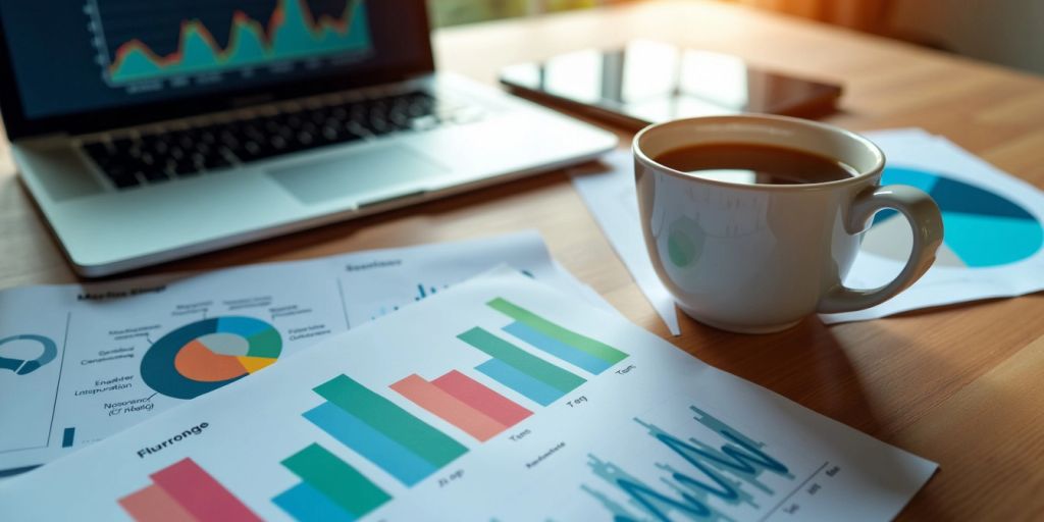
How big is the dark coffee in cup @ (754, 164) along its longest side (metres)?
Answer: About 0.09 metres
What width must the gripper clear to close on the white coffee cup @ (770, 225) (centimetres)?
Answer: About 12 centimetres
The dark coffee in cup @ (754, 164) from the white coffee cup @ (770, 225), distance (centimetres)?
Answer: About 7 centimetres
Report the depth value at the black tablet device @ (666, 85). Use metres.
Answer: About 0.77 metres
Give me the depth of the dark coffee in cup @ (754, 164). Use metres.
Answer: About 0.51 metres
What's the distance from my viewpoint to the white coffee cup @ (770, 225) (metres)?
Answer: About 0.45 metres
